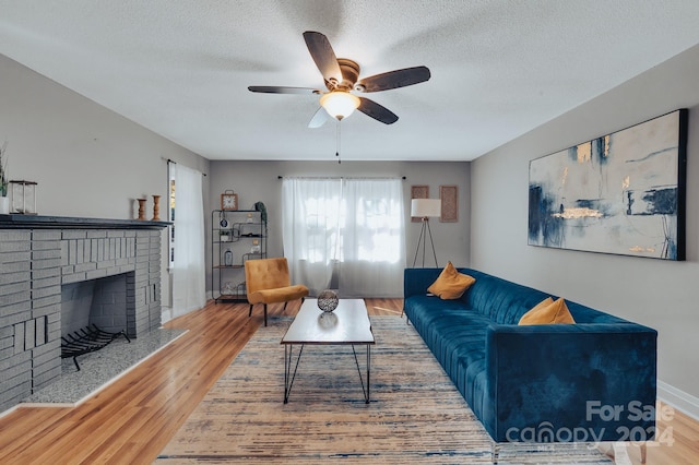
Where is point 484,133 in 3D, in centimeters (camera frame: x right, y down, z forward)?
(164, -120, 420)

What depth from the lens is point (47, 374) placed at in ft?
8.33

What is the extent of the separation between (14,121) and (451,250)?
561 cm

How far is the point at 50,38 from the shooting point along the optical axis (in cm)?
213

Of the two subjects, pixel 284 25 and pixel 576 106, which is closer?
pixel 284 25

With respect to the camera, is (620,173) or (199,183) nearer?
(620,173)

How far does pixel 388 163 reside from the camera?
599cm

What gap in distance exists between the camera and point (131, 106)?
333 cm

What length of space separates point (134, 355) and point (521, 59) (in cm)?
395

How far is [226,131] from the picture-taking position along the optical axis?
4.13 meters

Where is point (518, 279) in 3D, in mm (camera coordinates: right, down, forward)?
(2131, 600, 4371)

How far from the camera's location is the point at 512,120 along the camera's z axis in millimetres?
3689

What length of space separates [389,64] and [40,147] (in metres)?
2.75

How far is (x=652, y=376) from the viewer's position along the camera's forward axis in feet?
5.62

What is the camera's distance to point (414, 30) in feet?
6.64

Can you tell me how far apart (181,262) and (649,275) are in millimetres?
5005

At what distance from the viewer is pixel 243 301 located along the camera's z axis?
217 inches

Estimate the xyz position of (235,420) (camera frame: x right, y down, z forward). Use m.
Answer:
(-0.71, 1.18, 2.16)

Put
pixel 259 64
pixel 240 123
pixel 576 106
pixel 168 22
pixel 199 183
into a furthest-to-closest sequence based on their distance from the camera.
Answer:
pixel 199 183 → pixel 240 123 → pixel 576 106 → pixel 259 64 → pixel 168 22

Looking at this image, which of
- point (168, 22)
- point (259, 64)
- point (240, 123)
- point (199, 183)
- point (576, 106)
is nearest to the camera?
point (168, 22)

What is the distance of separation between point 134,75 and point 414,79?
2132 millimetres

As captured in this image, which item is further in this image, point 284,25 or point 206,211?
point 206,211

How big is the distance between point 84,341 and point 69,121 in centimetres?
202
